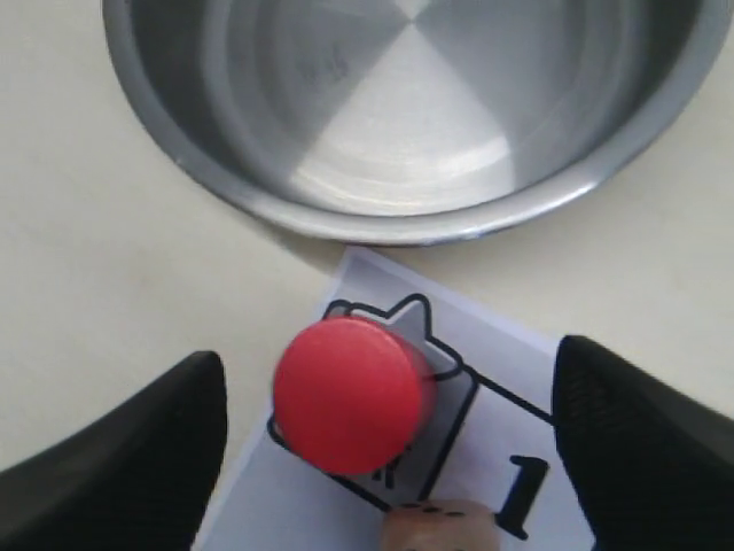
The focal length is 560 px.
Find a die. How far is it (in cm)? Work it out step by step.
Pixel: (442, 529)
Endpoints: (383, 525), (496, 525)
Span in pixels = 496 - 383 = 113 px
Real span: about 2.9 cm
Distance = focal length * real span / span in pixels = 560 * 2.9 / 113 = 14.4 cm
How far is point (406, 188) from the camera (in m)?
0.19
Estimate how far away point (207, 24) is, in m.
0.20
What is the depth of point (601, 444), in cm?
9.7
